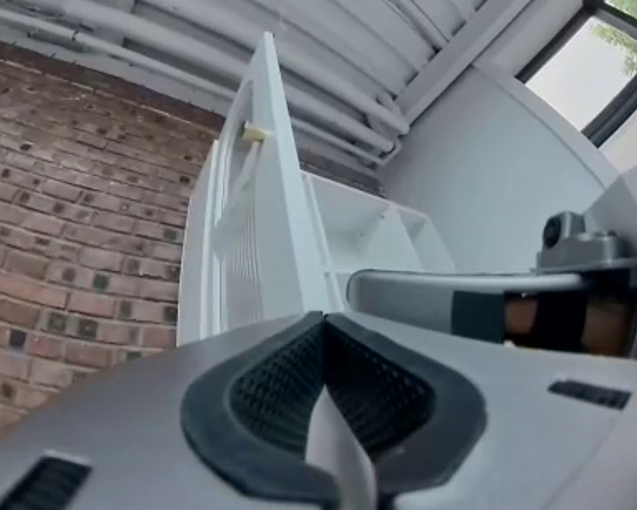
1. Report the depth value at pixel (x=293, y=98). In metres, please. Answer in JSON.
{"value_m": 1.052}
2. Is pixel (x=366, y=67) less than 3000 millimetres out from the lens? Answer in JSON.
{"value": true}
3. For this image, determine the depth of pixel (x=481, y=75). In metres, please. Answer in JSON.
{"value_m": 1.149}
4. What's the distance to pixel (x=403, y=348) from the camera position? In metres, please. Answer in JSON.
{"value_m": 0.083}
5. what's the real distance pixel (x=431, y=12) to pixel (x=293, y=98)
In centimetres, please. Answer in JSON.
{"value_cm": 110.3}
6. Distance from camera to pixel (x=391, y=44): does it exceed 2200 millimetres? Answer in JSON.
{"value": false}
